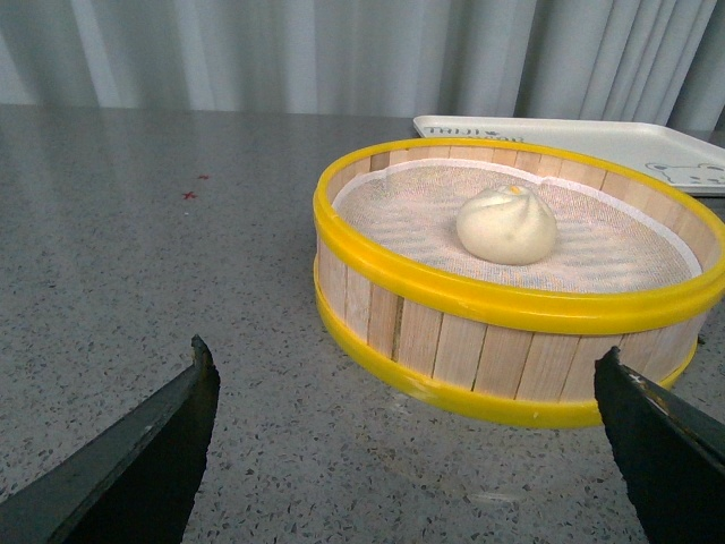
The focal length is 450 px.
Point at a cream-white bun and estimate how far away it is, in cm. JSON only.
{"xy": [506, 226], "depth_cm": 25.0}
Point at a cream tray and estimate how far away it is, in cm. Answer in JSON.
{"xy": [634, 142], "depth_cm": 63.1}
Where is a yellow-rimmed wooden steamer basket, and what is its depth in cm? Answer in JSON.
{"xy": [499, 346], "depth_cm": 17.8}
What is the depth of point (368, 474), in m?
0.174
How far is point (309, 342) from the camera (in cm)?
23.8
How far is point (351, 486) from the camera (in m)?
0.169
